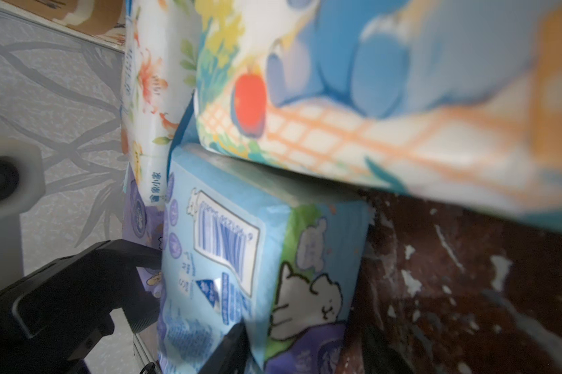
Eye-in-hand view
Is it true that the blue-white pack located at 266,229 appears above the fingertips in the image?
Yes.
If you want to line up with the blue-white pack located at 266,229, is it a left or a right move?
Left.
